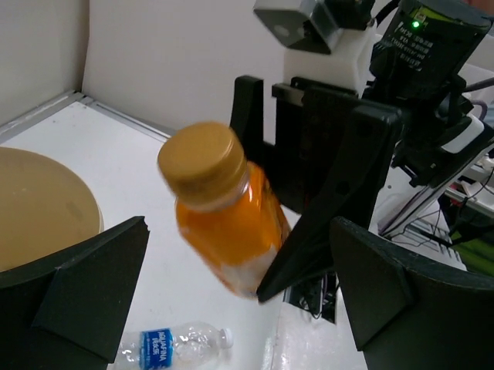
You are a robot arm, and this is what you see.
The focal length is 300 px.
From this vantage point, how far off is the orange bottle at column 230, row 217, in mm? 146 mm
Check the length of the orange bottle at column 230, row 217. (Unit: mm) 87 mm
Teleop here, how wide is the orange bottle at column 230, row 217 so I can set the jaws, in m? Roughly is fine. 0.05 m
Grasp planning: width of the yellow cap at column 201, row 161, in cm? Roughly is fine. 4 cm
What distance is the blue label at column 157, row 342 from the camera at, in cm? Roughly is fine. 44 cm
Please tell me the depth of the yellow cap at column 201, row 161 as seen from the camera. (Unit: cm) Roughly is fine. 13 cm
